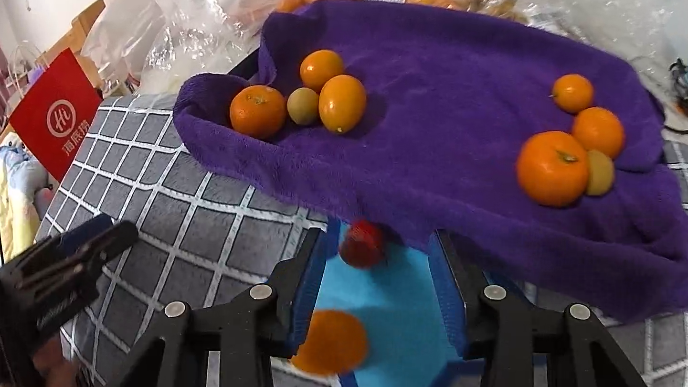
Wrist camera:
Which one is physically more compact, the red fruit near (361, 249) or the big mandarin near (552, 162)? the red fruit
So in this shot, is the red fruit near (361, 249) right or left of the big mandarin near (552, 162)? left
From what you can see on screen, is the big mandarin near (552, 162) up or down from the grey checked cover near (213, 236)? up
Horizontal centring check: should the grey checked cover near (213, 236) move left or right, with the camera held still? right
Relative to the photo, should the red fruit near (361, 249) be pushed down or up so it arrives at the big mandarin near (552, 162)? up
